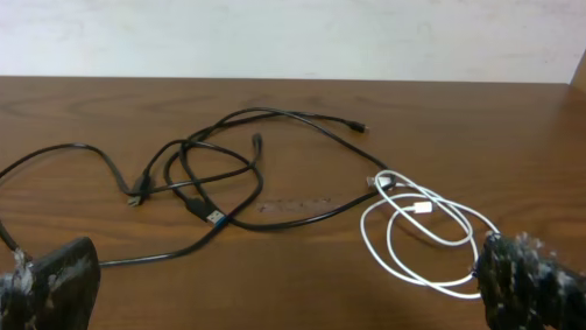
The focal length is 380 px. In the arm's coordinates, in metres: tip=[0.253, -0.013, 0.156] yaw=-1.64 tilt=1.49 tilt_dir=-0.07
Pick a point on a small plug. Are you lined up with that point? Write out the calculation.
Small plug: at (142, 183)
Where the gripper would land if lowered vertically: below the picture
Offset right in the picture ≈ -0.136 m
Offset up in the picture ≈ 0.238 m
Picture right, in the arm's axes = (cos(yaw), sin(yaw)) = (cos(-1.64), sin(-1.64)) = (-0.069, -0.998)
Picture up, in the arm's axes = (-sin(yaw), cos(yaw)) = (0.998, -0.069)
Move = offset right × picture right + offset up × picture up = -0.136 × (-0.069, -0.998) + 0.238 × (0.998, -0.069) = (0.247, 0.119) m
Goal = tip + move = (0.253, -0.013) + (0.247, 0.119) = (0.500, 0.106) m
Distance to move = √(0.247² + 0.119²) = 0.274 m
Lined up (within 0.02 m)? 0.274 ≥ 0.02, so no
